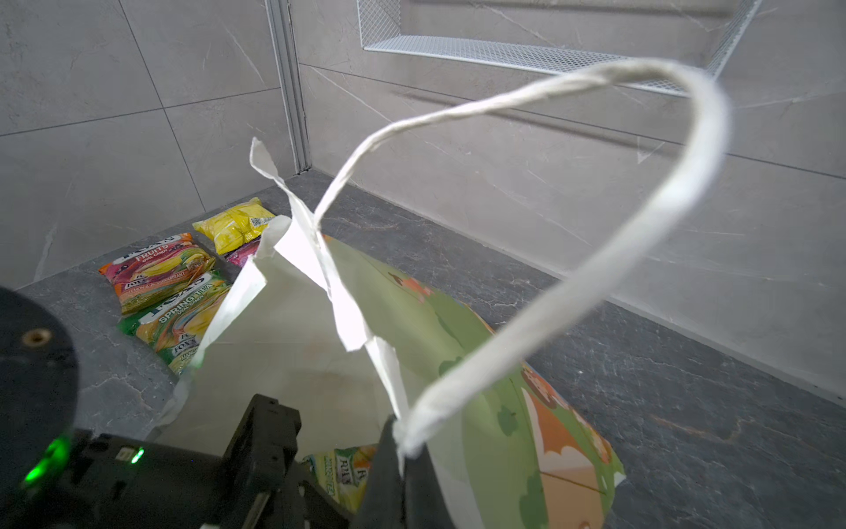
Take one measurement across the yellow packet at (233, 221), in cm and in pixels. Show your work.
Real size ≈ 7.4 cm
Endpoints: (228, 208), (244, 244)
Apparent size = √((244 − 228)² + (244 − 208)²) = 39 px
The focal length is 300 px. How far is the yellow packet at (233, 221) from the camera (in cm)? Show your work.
Distance = focal length × real size ÷ apparent size = 300 × 7.4 ÷ 39 = 56.9 cm
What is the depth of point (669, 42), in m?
0.34
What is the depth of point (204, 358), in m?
0.18
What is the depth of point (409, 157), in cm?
63.9
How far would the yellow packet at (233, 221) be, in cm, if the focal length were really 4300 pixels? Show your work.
Distance = focal length × real size ÷ apparent size = 4300 × 7.4 ÷ 39 = 815.9 cm
